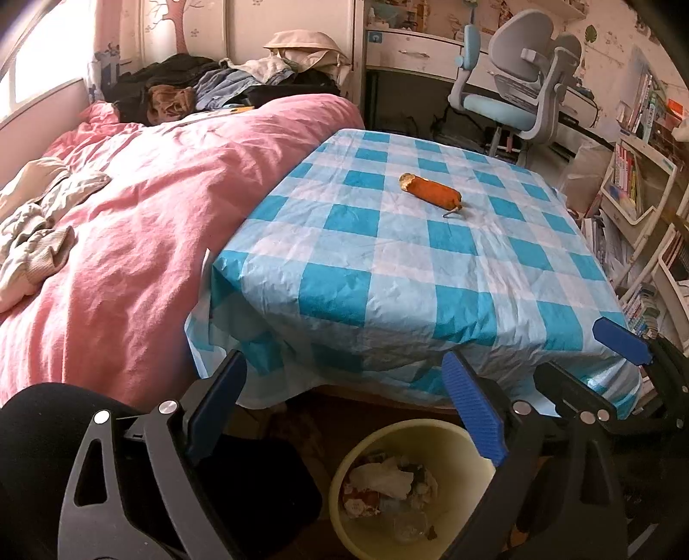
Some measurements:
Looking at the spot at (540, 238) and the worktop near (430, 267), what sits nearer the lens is the worktop near (430, 267).
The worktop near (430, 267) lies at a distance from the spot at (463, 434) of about 23.0cm.
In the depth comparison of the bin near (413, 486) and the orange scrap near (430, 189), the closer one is the orange scrap.
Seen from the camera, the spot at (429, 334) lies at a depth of 20.2cm.
